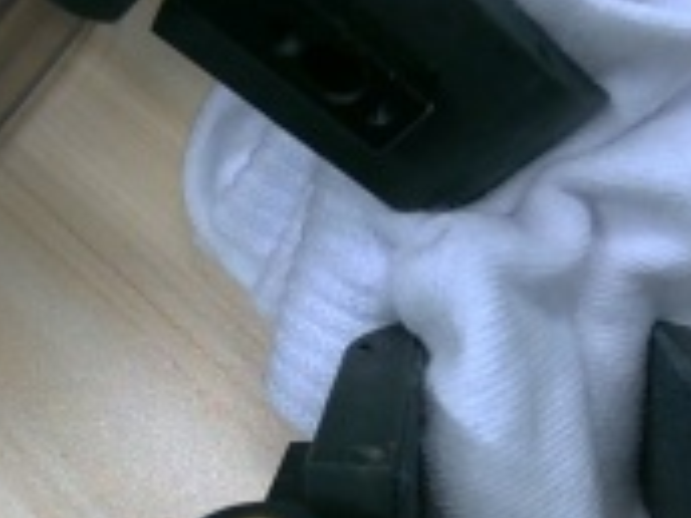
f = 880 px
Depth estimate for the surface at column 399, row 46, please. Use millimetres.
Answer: roughly 91 mm
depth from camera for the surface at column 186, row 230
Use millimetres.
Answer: roughly 143 mm
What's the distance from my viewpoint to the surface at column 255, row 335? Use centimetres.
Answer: roughly 13.4 cm
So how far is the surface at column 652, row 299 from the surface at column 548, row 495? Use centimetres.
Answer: roughly 2.4 cm
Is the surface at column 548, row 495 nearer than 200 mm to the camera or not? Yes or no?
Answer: yes
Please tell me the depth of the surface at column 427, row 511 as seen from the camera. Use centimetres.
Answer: roughly 8.5 cm
